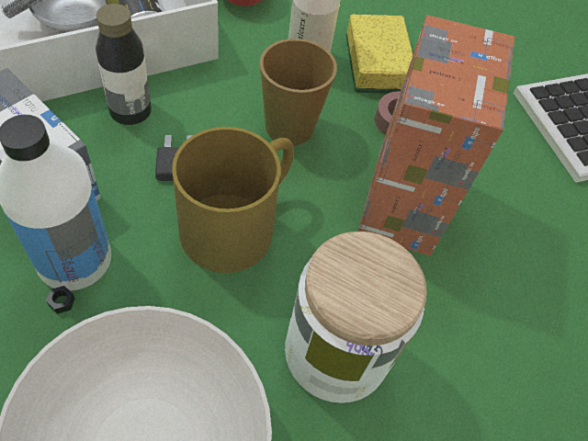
For this image, determine the depth of the sponge at (378, 52). Answer: 0.664 meters
From the nut at (56, 295), how far is the sponge at (378, 52)? Answer: 0.418 meters
Which one is farther, camera-wise: the jar at (354, 315) or the box at (439, 132)? Answer: The box
Give the depth of the nut at (56, 295) relative to the camera. Answer: 0.497 meters
So how far is the jar at (354, 315) from the point at (367, 76)? Answer: 0.349 meters
